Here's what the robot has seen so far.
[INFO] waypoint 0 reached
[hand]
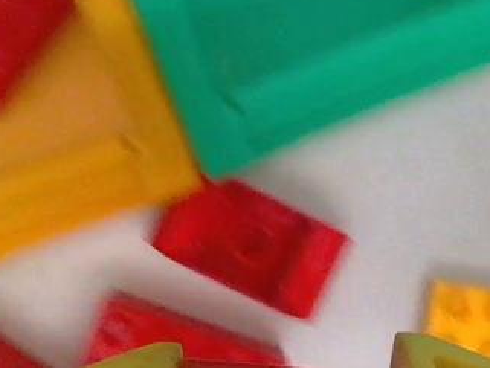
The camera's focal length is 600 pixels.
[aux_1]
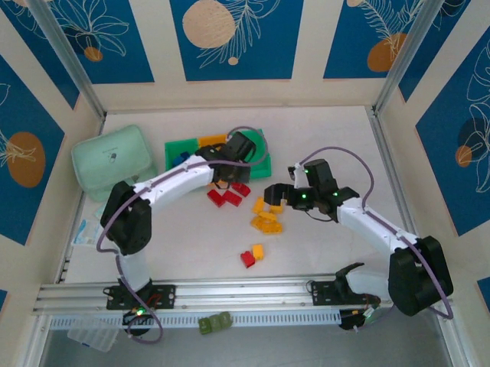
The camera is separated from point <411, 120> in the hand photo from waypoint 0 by 21.6cm.
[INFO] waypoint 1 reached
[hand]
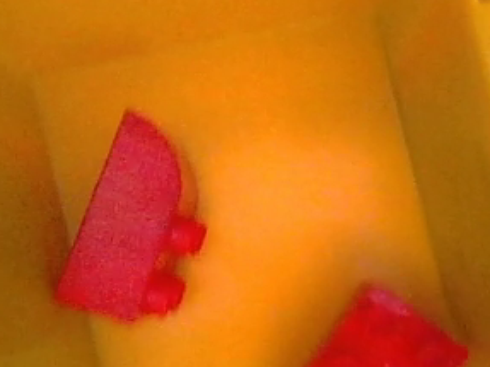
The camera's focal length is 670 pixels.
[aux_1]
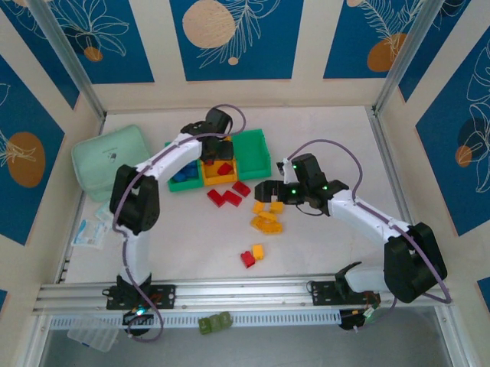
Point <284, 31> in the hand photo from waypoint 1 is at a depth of 19.2cm.
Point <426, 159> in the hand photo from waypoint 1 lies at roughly 17.2cm from the camera.
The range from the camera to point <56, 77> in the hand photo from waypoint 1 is 19.5cm.
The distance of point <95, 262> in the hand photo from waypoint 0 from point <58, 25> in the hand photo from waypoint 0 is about 8.0cm.
